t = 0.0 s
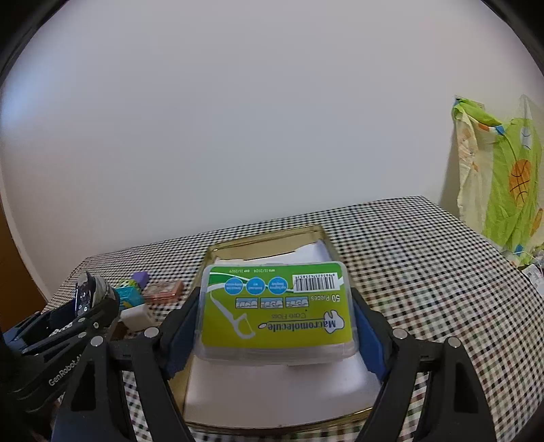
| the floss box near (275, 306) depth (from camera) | 9.6 cm. |
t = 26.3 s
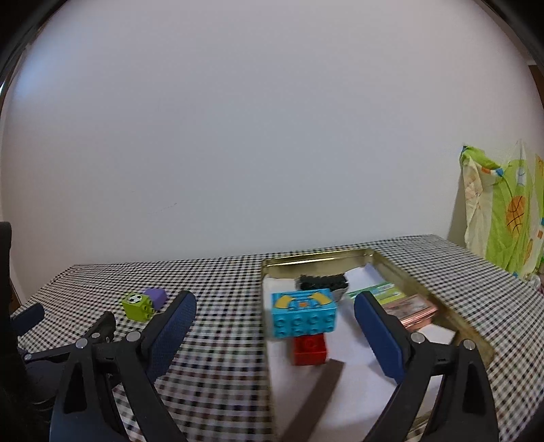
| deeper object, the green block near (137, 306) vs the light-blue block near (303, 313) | The green block. |
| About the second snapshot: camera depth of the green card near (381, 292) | 24.0 cm. |
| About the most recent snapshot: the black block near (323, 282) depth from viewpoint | 25.6 cm. |
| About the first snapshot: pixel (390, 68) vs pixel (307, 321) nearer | Pixel (307, 321). |
